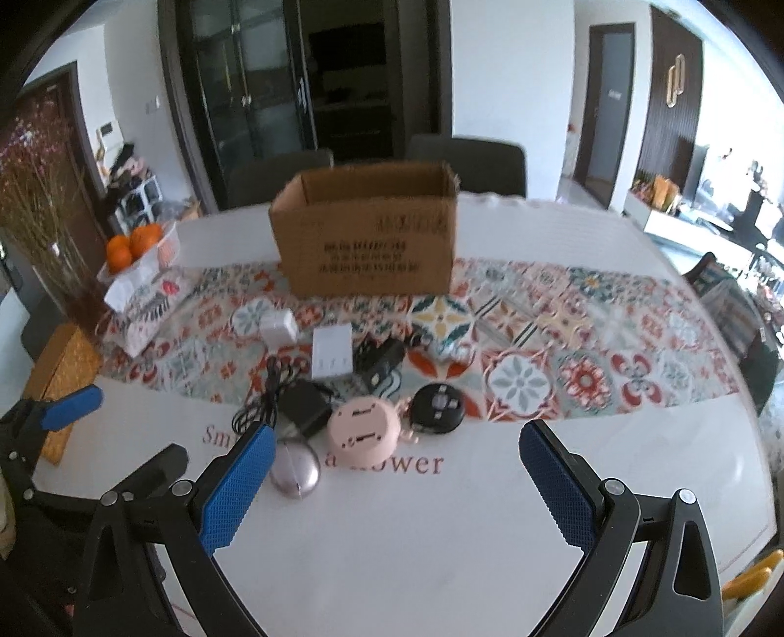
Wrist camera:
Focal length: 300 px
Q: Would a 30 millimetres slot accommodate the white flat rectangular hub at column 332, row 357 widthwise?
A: no
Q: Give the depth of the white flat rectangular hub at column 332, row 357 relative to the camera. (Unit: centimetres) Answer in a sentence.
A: Measured from the camera, the white flat rectangular hub at column 332, row 357 is 34.6 centimetres away.
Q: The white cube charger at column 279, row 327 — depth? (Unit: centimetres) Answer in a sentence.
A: Relative to the camera, the white cube charger at column 279, row 327 sits at a depth of 35.1 centimetres.
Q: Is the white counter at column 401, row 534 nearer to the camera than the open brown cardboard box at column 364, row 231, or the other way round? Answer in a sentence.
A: In the comparison between the open brown cardboard box at column 364, row 231 and the white counter at column 401, row 534, the closer to the camera is the white counter.
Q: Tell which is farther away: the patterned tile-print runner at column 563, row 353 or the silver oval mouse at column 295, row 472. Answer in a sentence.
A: Of the patterned tile-print runner at column 563, row 353 and the silver oval mouse at column 295, row 472, the one farther from the camera is the patterned tile-print runner.
